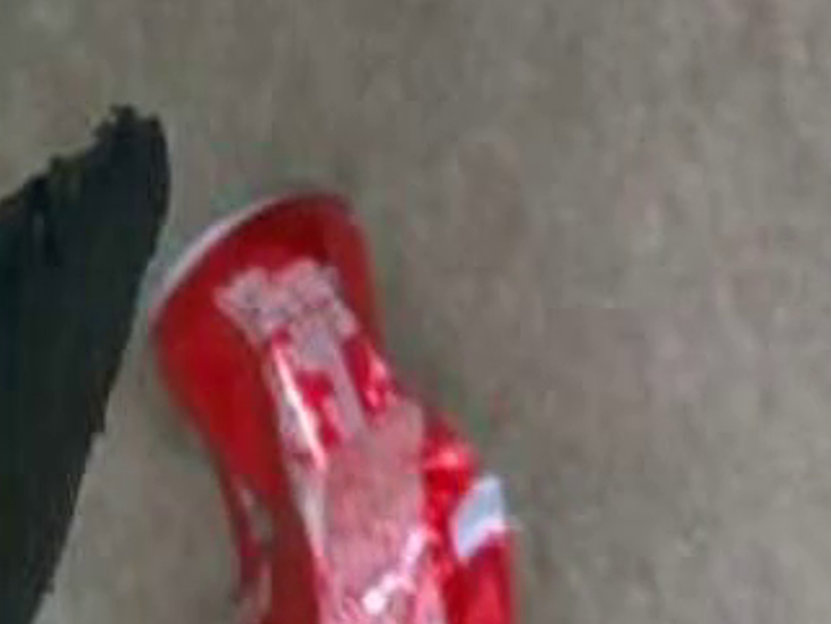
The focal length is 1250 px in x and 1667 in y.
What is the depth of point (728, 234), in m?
0.357
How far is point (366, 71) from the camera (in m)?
0.342
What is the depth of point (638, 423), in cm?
33.4
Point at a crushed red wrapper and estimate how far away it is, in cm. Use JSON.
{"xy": [361, 581], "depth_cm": 26.0}
